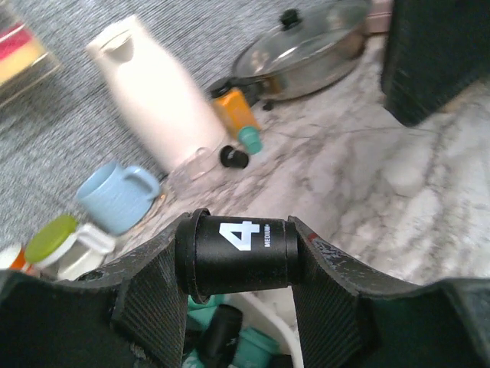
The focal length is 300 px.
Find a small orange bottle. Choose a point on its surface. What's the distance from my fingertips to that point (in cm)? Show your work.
Where the fingertips would meet: pixel (232, 221), depth ≈ 15.0 cm
Small orange bottle: pixel (232, 107), depth ≈ 48.9 cm
Ahead = object depth − fingertip depth = 48.9 − 15.0 = 33.9 cm
Right of the fingertips ≈ -1.4 cm
Down from the fingertips ≈ -14.4 cm
Straight-line distance = √(ahead² + right² + down²) = √(33.9² + (-1.4)² + (-14.4)²) = 36.9 cm
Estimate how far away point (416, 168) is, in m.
0.317
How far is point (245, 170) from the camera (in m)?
0.467
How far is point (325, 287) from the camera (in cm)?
7.7
